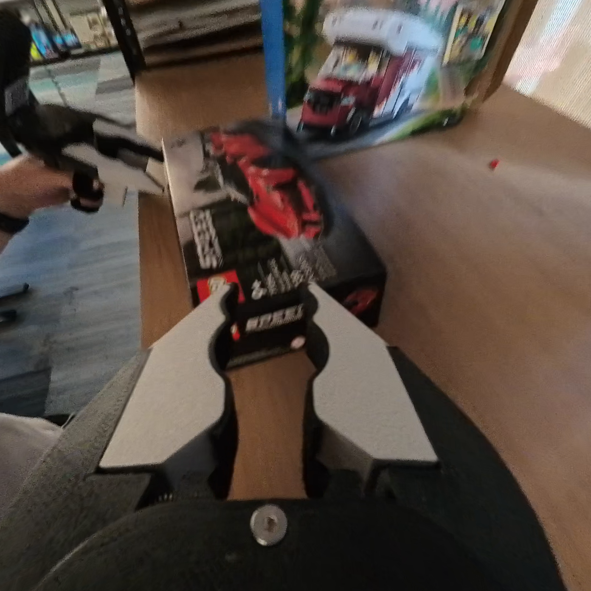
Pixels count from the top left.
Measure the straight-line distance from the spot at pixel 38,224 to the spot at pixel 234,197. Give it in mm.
2730 mm
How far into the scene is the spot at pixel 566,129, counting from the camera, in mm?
453 mm
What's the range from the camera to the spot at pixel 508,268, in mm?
303 mm
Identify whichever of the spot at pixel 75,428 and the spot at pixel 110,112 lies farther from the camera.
The spot at pixel 110,112
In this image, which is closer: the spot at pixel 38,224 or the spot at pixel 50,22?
The spot at pixel 38,224
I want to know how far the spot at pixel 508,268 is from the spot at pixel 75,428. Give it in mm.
348 mm
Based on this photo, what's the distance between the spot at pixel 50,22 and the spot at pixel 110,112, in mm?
2600 mm
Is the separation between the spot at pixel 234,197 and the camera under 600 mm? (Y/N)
Y
